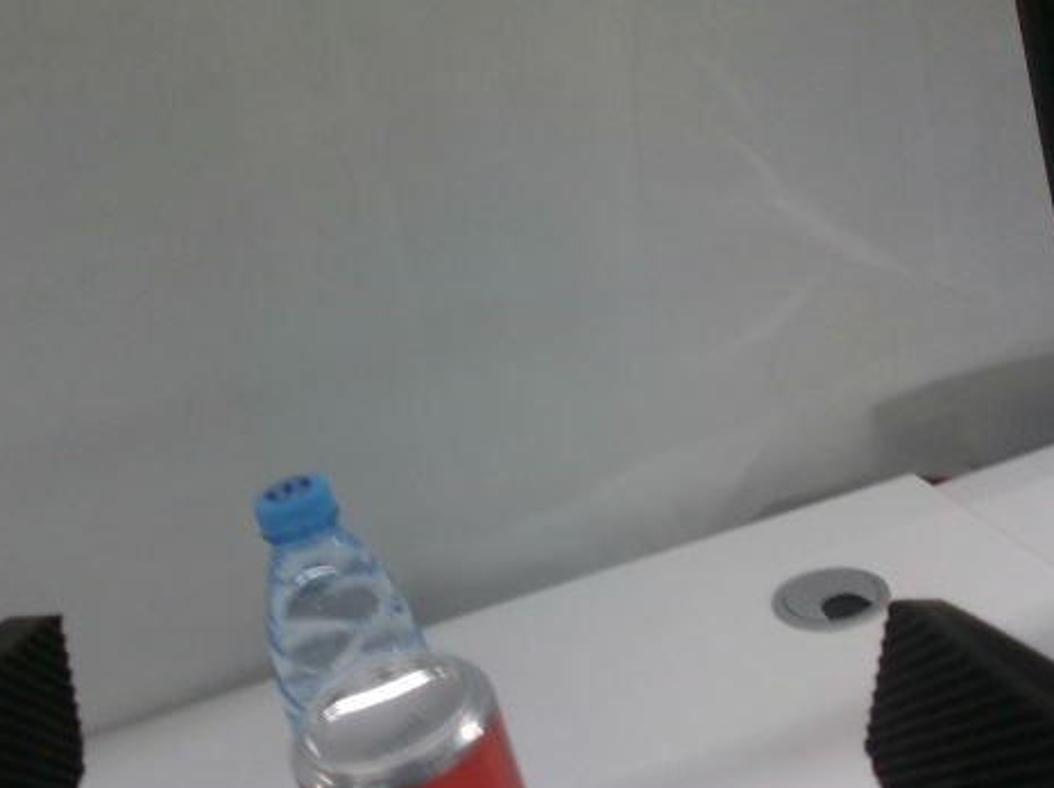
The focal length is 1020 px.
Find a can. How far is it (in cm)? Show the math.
Location: (411, 768)
Opposite edges: (298, 733), (506, 733)
Span in pixels = 506 - 298 = 208 px
Real span: about 5.4 cm
Depth = focal length * real span / span in pixels = 1020 * 5.4 / 208 = 26.5 cm
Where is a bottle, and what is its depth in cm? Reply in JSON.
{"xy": [341, 621], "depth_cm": 41.1}
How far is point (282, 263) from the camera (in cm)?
55.8
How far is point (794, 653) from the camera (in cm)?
48.8
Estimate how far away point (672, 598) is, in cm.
56.0
